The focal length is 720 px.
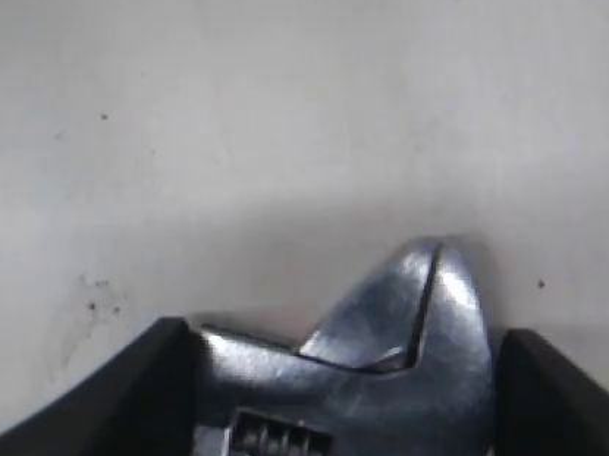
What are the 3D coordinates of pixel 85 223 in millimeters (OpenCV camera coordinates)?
(-38, -1, 129)

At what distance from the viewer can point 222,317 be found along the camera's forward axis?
127 millimetres

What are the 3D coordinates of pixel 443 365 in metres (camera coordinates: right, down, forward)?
(0.021, 0.021, 0.111)

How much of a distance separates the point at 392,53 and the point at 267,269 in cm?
4.3

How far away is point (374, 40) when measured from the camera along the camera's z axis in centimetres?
12.4

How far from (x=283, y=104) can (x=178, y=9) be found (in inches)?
1.00

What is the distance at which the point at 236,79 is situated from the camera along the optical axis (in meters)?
0.13

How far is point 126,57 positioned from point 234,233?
0.04 m

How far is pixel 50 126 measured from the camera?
12.9 centimetres

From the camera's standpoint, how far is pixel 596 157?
0.398 feet

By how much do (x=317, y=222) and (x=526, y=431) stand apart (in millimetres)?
51

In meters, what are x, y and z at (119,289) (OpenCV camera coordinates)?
(-0.032, 0.011, 0.129)

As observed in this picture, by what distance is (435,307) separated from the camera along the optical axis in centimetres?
11.1

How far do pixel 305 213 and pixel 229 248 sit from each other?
15 mm

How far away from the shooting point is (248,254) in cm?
12.7

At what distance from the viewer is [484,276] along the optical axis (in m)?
0.12

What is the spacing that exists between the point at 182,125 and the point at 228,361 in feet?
0.14

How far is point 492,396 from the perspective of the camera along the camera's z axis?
0.10 m
